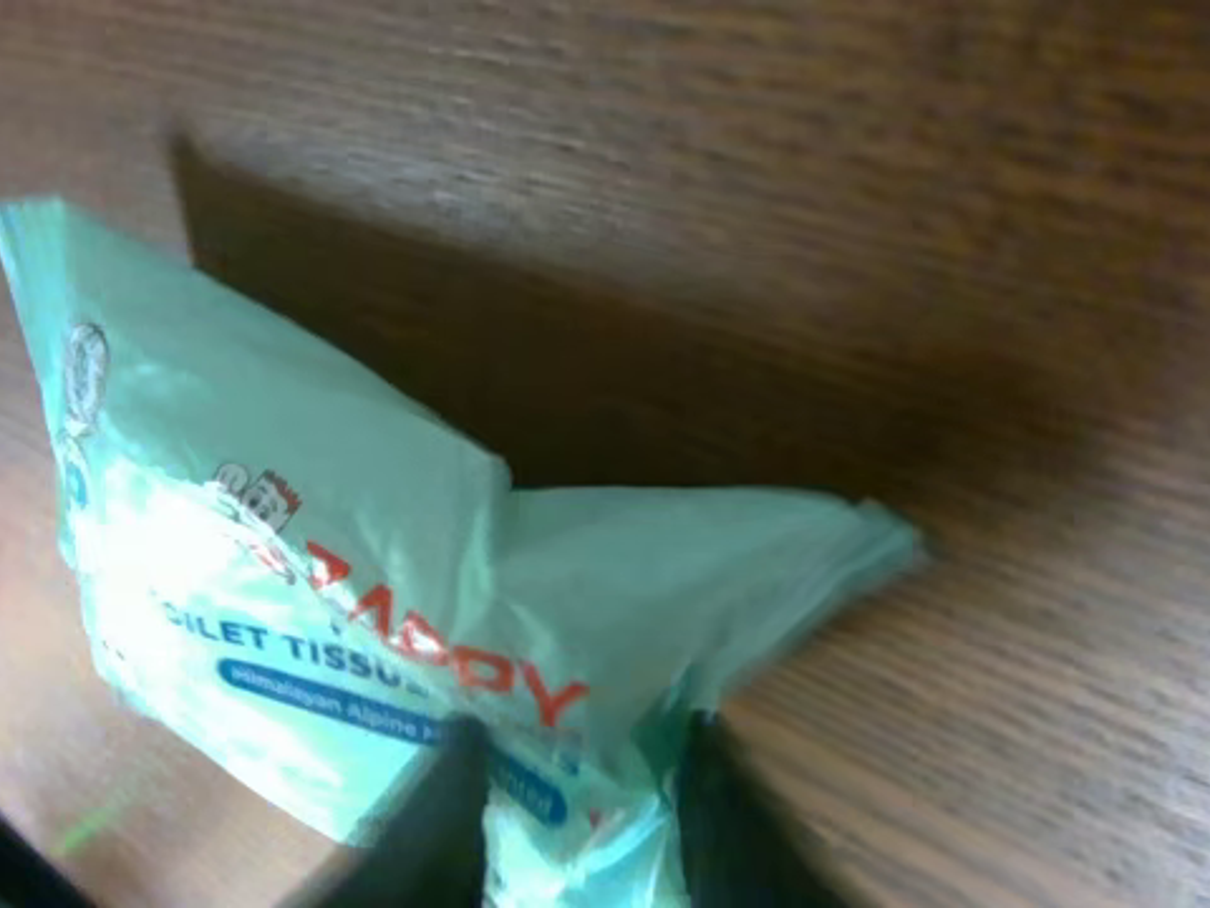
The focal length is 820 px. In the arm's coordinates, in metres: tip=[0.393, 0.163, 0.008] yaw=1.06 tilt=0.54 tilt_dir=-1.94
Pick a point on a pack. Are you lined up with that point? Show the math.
Pack: pixel (578, 808)
Where the gripper would land: (580, 751)
Offset right in the image: about 0.004 m
Offset up in the image: about 0.002 m
Image right, in the arm's axes = (cos(yaw), sin(yaw)) = (cos(1.06), sin(1.06)) = (0.489, 0.872)
Image up, in the arm's axes = (-sin(yaw), cos(yaw)) = (-0.872, 0.489)
Move = offset right * image right + offset up * image up = 0.004 * (0.489, 0.872) + 0.002 * (-0.872, 0.489) = (0.000, 0.004) m
New position = tip + move = (0.393, 0.163) + (0.000, 0.004) = (0.393, 0.167) m
Length of the move = sqrt(0.000^2 + 0.004^2) = 0.004 m
Lined up (within 0.02 m)? 0.004 < 0.02, so yes
